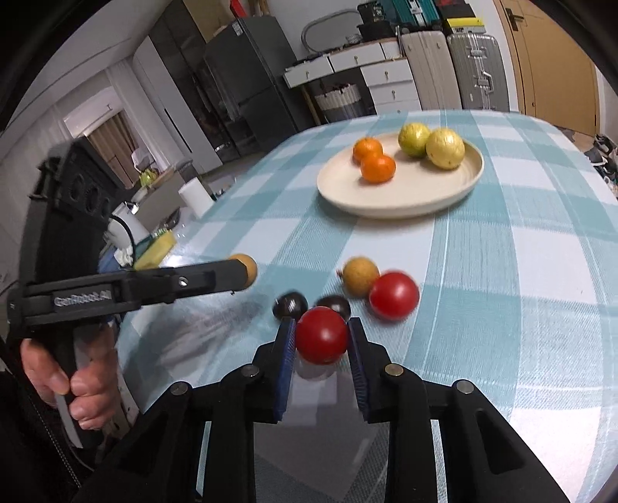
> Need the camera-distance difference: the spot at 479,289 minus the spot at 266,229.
About -15 centimeters.
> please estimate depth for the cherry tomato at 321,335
Depth: 11 centimeters.
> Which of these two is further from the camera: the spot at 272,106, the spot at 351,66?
The spot at 272,106, I'd say.
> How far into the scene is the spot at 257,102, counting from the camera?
Approximately 179 centimeters.
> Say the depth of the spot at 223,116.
Maybe 219 centimeters.
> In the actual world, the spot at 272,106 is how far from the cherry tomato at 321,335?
I get 229 centimeters.
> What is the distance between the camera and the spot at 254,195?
37 centimeters or so.
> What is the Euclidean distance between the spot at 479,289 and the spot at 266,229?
23 centimeters
